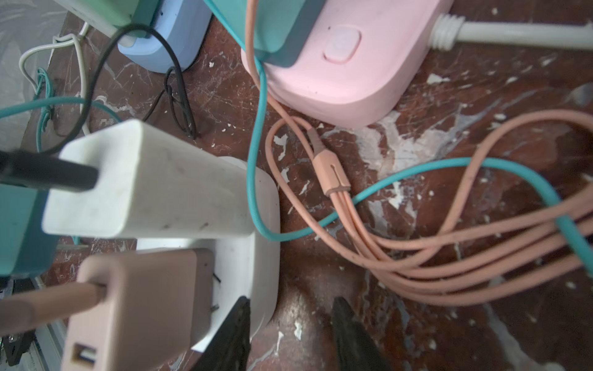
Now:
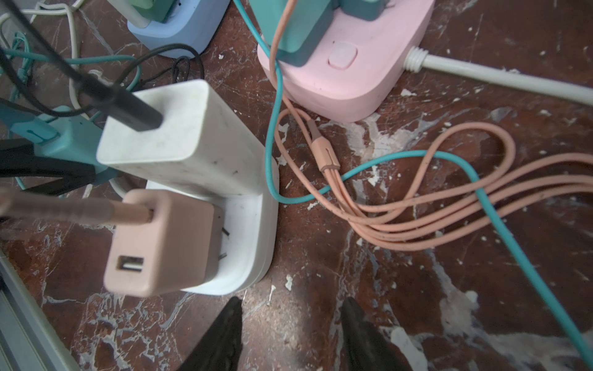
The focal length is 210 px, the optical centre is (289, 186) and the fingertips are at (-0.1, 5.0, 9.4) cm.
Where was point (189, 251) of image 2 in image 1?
[163, 321]
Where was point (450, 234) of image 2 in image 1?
[514, 281]
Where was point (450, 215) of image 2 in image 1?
[514, 253]
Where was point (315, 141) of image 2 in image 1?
[317, 156]
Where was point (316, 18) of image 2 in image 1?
[300, 2]
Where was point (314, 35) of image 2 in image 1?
[302, 24]
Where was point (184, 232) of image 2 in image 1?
[152, 302]
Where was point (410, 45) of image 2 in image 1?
[435, 14]
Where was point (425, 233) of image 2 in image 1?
[475, 282]
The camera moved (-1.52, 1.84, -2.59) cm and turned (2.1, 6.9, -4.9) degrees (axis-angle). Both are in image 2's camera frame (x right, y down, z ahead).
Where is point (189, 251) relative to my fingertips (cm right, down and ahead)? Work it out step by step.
In image 1: (163, 321)
Lens distortion: small
Without the rotation = (163, 321) rotated by (-2.1, -6.9, 4.9) degrees = (109, 331)
Shift in x = 109 - 189 = -80 px
Pixels from centre = 109 - 289 = -180 px
Depth = (focal length * move right - pixels from centre * move ahead) / shift = (210 * (-1.52) - (-180) * (-2.59)) / (-80) = (-319.2 - 466.2) / (-80) = -785.4 / (-80) = 9.8 cm
Right of the camera = (x - centre x) * depth / focal length = (189 - 289) * 9.8 / 210 = -4.7 cm
Down from the camera = (y - centre y) * depth / focal length = (251 - 186) * 9.8 / 210 = 3.0 cm
Offset = (right, down, depth) - fingertips = (-4.7, 3.0, 9.8) - (-0.1, 5.0, 9.4) = (-4.6, -2.0, 0.4) cm
Would closing now pinch that exact spot? maybe
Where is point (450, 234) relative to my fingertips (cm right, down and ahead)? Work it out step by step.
In image 1: (514, 281)
Lens distortion: small
Without the rotation = (514, 281) rotated by (-2.1, -6.9, 4.9) degrees = (461, 296)
Shift in y = 296 - 234 = 62 px
Pixels from centre = 296 - 186 = 110 px
Depth = (focal length * move down - pixels from centre * move ahead) / shift = (210 * 1.84 - 110 * (-2.59)) / 62 = (386.4 - (-284.9)) / 62 = 671.3 / 62 = 10.8 cm
Right of the camera: about 8.3 cm
Down from the camera: about 2.3 cm
Offset = (right, down, depth) - fingertips = (8.3, 2.3, 10.8) - (-0.1, 5.0, 9.4) = (8.4, -2.7, 1.4) cm
Would closing now pinch that exact spot? no
